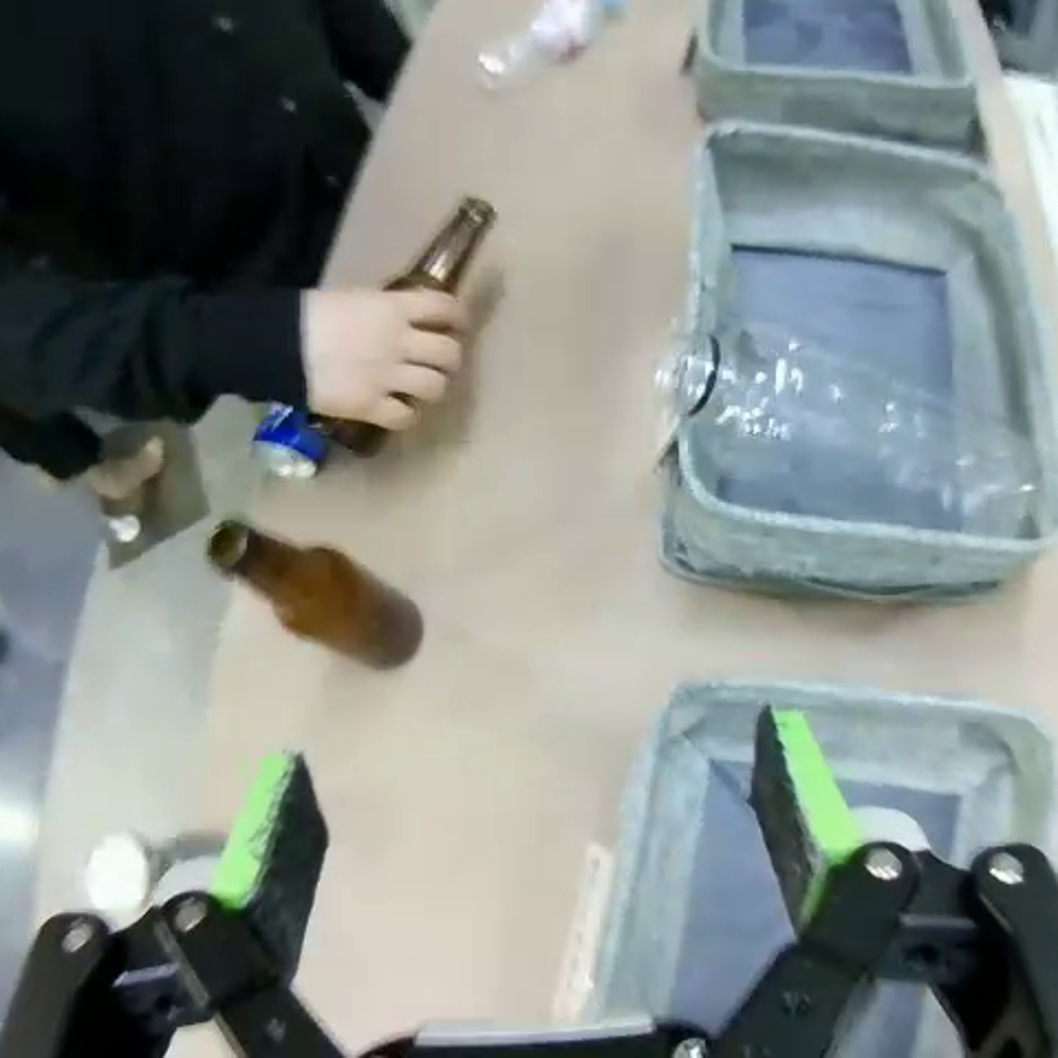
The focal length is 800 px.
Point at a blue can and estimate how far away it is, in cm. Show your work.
Location: (289, 446)
Opposite edges: (262, 418), (315, 471)
Apparent size = √((315 - 262)² + (471 - 418)²) = 75 px
Physical size ≈ 5.4 cm
Distance = focal length · physical size / apparent size = 800 · 5.4 / 75 = 57.6 cm
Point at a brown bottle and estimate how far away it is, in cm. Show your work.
Location: (325, 596)
Opposite edges: (297, 632), (332, 549)
Apparent size = √((332 - 297)² + (632 - 549)²) = 90 px
Physical size ≈ 4.9 cm
Distance = focal length · physical size / apparent size = 800 · 4.9 / 90 = 43.6 cm
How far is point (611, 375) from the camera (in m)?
0.54
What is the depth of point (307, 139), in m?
0.65
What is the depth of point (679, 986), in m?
0.40
